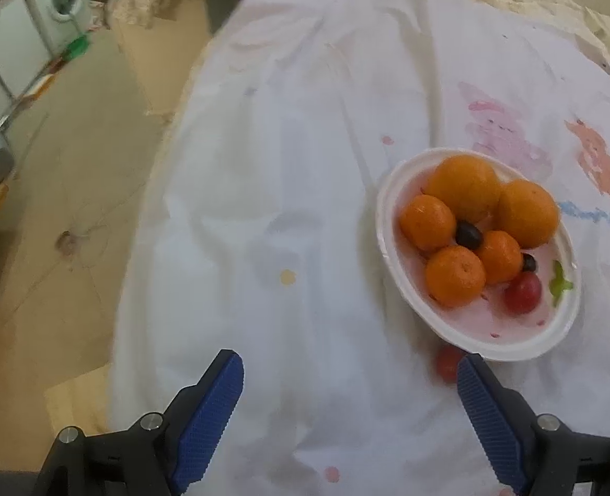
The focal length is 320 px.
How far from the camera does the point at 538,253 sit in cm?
24.2

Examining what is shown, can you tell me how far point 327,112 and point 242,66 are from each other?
128mm

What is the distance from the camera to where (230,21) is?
32.4 cm

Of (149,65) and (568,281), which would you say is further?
(149,65)

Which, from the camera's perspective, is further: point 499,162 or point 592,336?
point 499,162

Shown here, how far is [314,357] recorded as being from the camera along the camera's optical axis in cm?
18.7

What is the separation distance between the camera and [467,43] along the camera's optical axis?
391mm

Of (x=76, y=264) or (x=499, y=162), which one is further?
(x=76, y=264)

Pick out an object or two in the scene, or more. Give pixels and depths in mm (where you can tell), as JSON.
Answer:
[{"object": "red tomato", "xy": [522, 292], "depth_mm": 205}, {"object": "white plate", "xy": [563, 244], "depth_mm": 231}, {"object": "floor", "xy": [49, 207]}]

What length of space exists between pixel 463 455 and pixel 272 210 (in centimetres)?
21.6

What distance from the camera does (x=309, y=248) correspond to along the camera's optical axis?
222 mm

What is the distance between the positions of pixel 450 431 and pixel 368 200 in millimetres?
186

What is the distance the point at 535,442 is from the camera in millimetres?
53

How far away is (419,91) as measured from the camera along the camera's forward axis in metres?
0.322

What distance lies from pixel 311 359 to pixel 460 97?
1.123 ft

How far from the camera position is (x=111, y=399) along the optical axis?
191 millimetres

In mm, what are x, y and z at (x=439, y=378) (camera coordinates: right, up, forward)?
(92, -90, 196)

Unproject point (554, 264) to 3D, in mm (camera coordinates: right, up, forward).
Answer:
(227, -11, 231)
